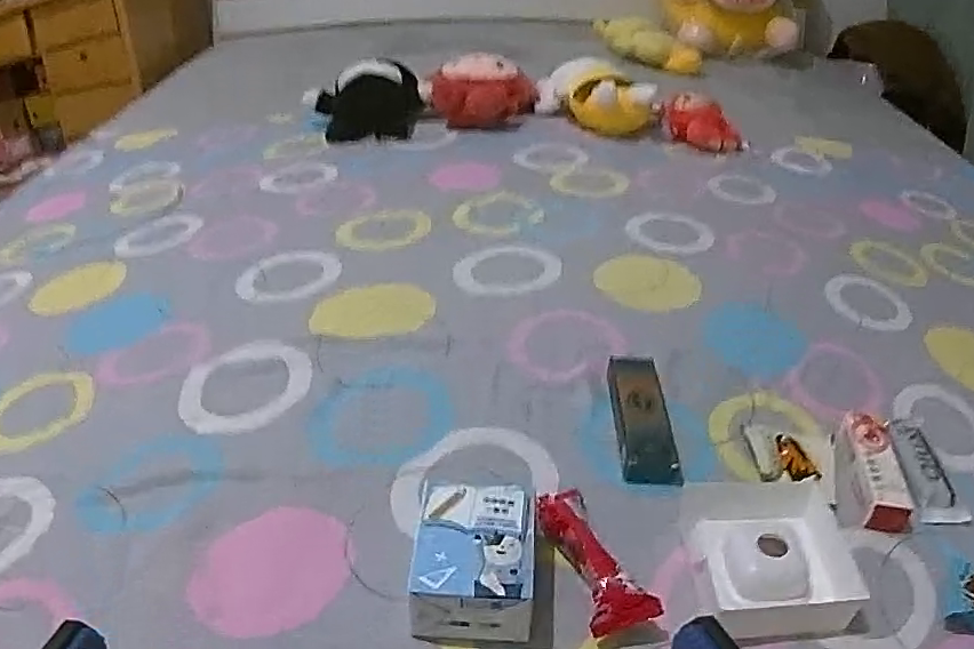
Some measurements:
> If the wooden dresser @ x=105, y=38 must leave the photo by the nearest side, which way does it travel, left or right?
Left
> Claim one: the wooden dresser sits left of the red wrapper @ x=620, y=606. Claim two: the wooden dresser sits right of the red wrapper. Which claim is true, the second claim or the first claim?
The first claim
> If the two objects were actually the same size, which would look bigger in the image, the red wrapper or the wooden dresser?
The red wrapper
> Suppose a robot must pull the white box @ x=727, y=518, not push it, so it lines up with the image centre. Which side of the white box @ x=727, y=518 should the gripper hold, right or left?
Left
